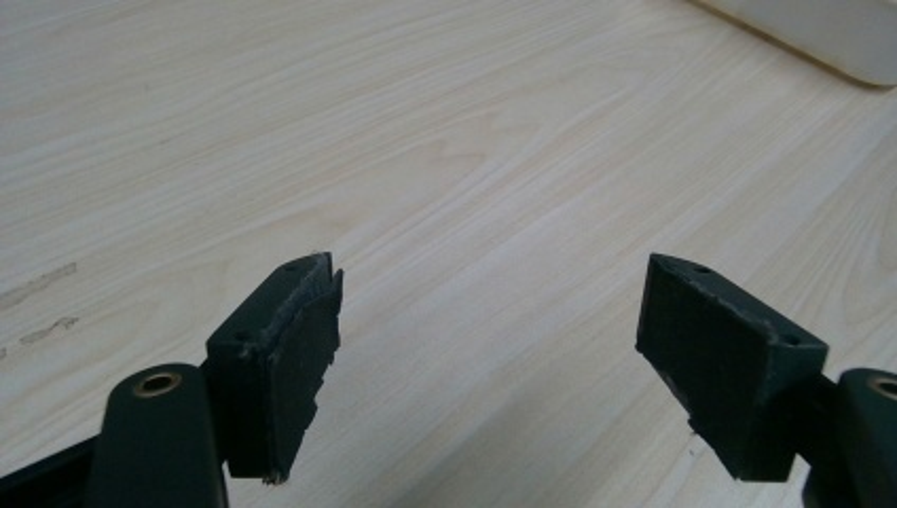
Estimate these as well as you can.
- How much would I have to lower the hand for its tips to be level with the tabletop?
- roughly 6.8 centimeters
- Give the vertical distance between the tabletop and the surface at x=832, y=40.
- roughly 1.7 centimeters
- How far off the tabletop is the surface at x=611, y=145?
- roughly 0.0 centimeters
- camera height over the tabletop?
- roughly 16.3 centimeters
